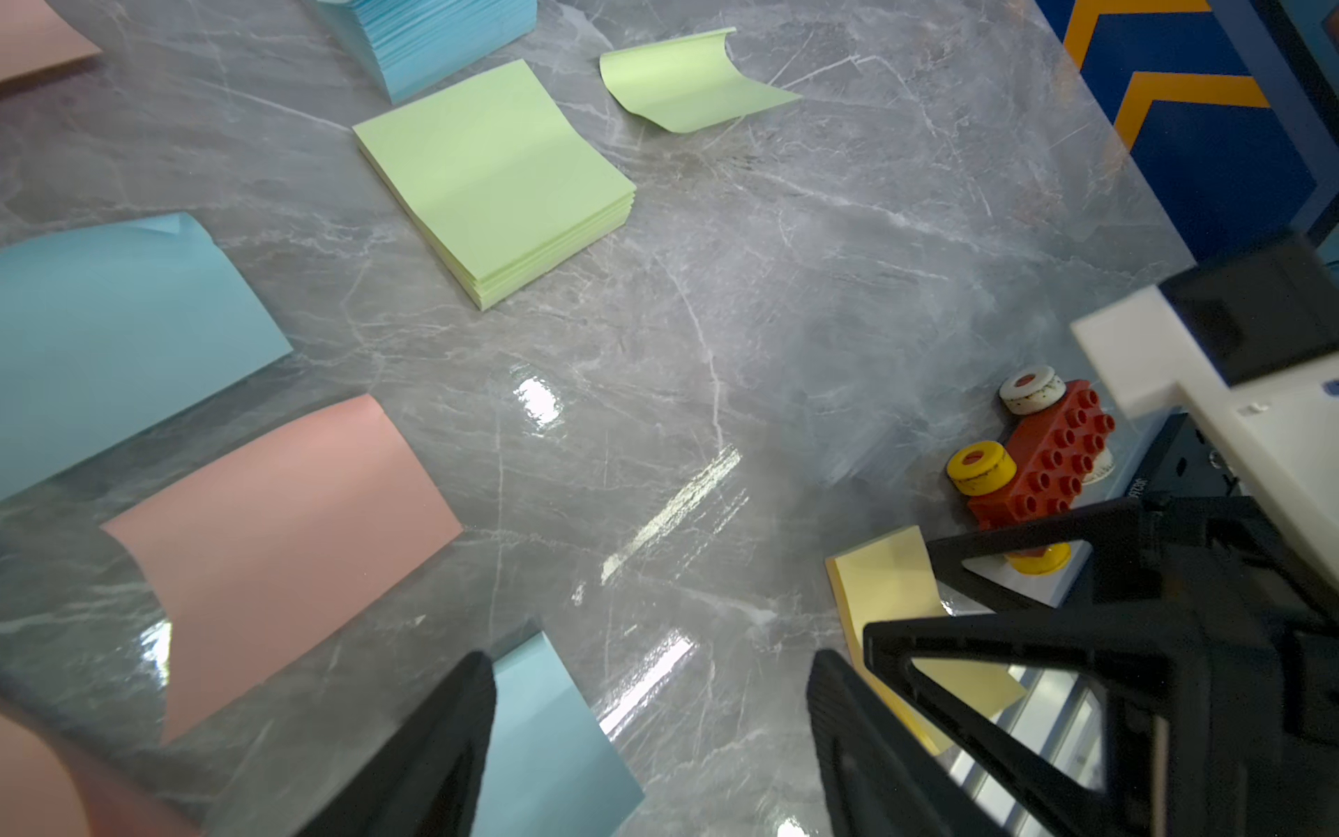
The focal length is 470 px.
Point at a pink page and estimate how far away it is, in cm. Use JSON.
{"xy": [276, 542], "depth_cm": 14.7}
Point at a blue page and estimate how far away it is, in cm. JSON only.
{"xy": [137, 323], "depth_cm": 14.4}
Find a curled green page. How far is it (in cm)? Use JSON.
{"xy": [676, 79], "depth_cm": 23.6}
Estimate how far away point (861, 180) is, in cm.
26.8
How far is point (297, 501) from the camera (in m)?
0.15
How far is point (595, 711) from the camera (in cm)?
17.2
